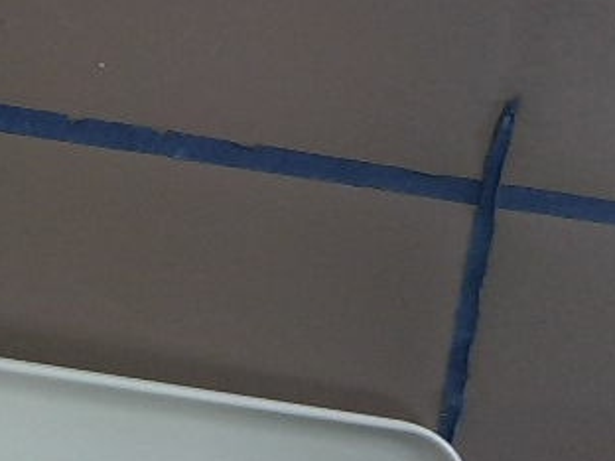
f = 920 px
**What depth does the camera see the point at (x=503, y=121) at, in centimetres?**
approx. 37.1 centimetres

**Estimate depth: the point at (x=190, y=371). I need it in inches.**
approx. 13.8 inches

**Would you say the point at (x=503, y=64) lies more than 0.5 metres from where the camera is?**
no

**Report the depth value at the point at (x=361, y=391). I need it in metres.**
approx. 0.371 metres

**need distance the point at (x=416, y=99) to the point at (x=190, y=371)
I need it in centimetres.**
approx. 13.6 centimetres

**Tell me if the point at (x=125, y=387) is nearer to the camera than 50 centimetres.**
yes

